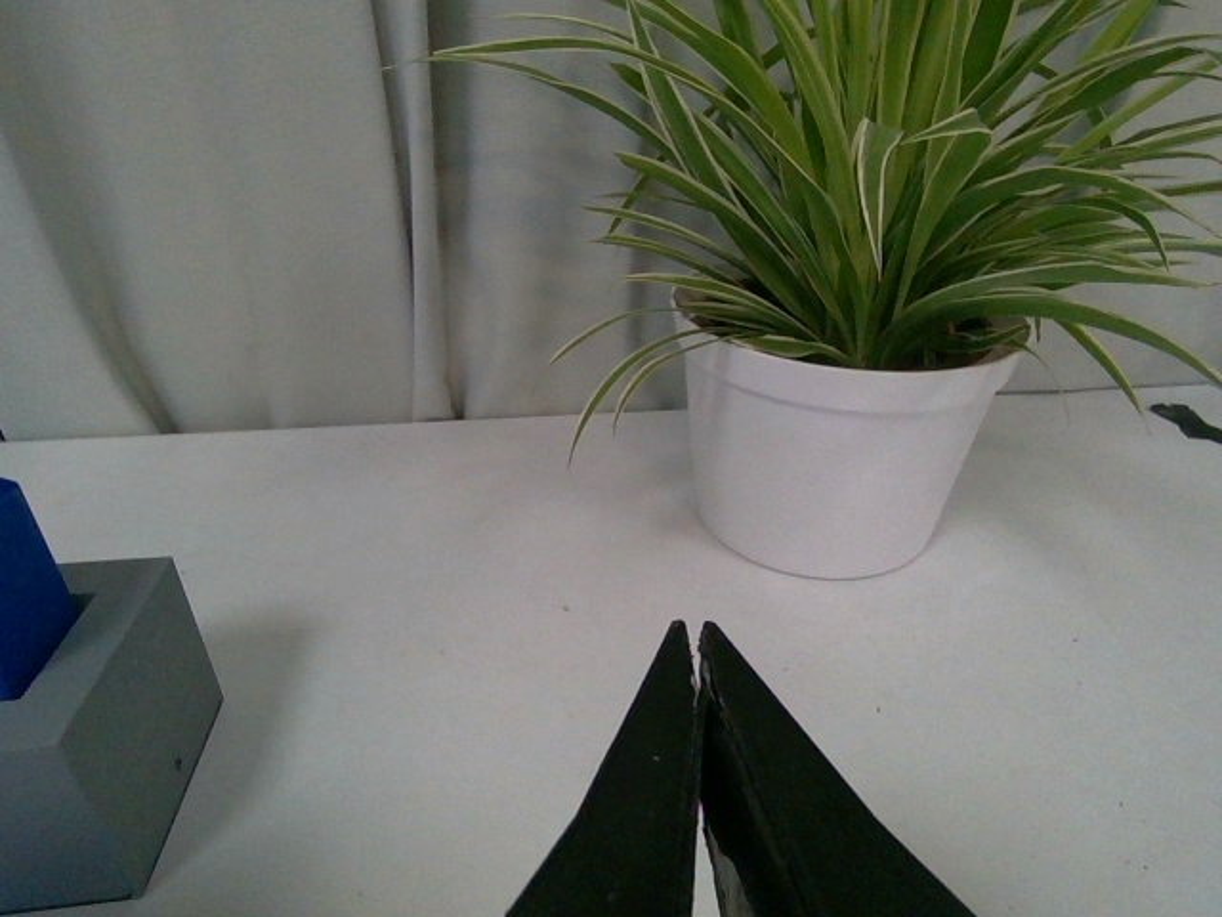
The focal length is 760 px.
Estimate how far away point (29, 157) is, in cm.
41.7
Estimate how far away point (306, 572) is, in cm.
40.9
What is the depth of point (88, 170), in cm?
43.5
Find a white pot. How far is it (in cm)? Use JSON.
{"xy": [841, 457], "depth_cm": 34.8}
